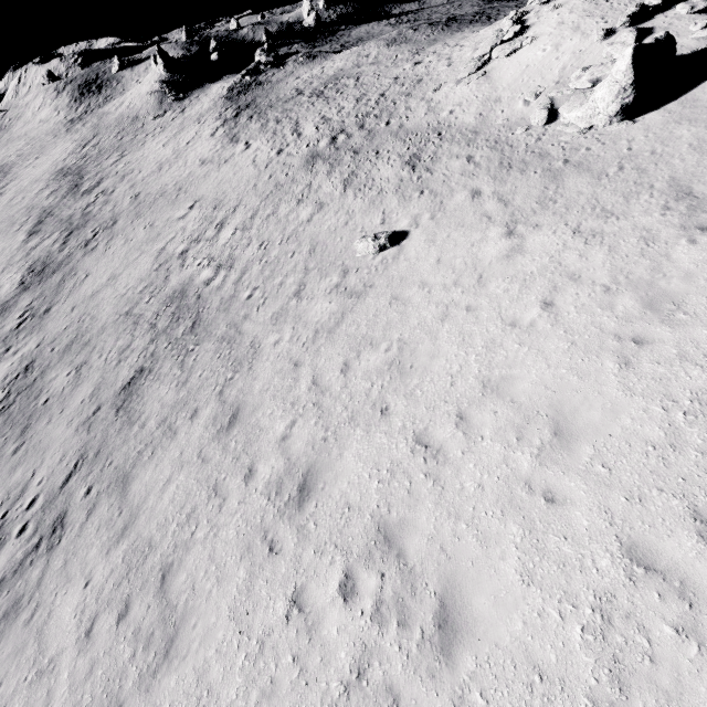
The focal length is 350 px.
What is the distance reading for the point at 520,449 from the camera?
287 inches

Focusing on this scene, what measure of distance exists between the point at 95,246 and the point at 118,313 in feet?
32.3

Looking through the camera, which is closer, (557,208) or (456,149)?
(557,208)

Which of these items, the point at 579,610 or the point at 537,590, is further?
the point at 537,590

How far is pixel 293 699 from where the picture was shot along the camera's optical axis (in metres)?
6.08

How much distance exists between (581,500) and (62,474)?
16207mm

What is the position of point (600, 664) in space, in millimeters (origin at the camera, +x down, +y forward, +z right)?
(4275, 4859, 3394)

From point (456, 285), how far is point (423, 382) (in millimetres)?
4056

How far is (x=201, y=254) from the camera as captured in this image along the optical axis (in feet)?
68.4

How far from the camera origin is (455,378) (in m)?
9.20

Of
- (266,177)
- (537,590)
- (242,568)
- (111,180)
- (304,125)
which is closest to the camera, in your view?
(537,590)

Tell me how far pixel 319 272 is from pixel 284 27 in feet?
278

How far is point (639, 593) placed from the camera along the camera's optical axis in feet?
16.8

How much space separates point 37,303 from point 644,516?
30748mm

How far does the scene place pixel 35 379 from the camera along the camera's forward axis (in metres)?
17.6

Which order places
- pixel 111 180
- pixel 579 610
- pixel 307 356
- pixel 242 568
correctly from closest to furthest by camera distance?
pixel 579 610, pixel 242 568, pixel 307 356, pixel 111 180

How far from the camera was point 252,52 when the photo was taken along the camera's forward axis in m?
65.9

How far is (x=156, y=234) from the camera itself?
951 inches

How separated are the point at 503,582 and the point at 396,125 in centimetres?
2404

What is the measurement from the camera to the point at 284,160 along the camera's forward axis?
25.0m

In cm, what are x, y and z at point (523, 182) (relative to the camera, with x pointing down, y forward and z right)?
(-669, 1386, 665)

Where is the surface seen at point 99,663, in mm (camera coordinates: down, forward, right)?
(7012, 8000, -5738)

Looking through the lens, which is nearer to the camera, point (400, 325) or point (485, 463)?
point (485, 463)
